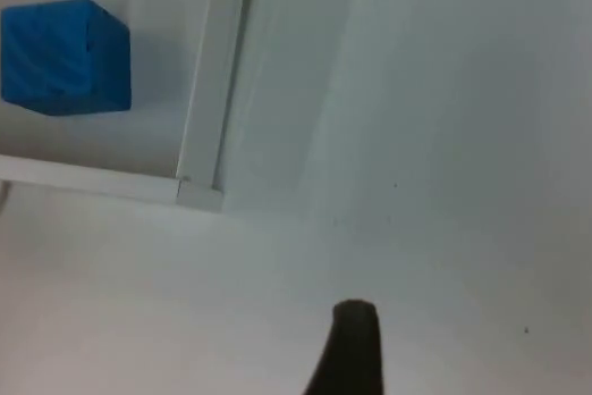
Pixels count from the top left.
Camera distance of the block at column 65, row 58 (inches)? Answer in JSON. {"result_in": 14.3}
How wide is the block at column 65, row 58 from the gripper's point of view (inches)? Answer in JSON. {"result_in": 2.7}
